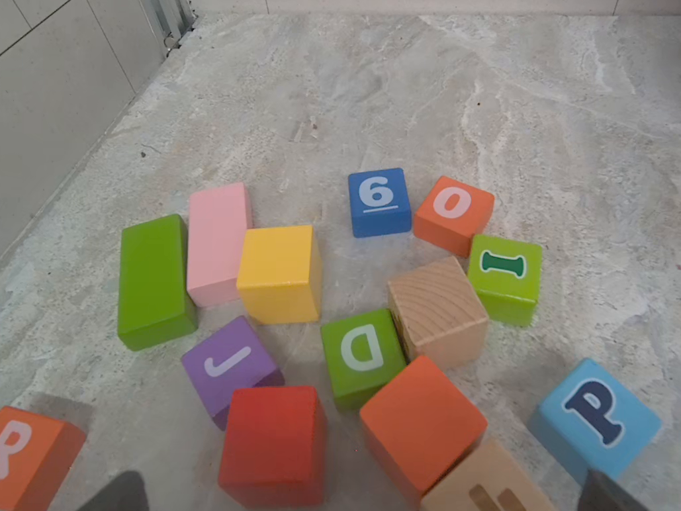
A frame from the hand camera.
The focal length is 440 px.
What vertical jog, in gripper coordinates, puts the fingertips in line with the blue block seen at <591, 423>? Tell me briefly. Move the gripper 2.9cm down.
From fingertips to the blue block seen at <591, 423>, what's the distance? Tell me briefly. 8.7cm.
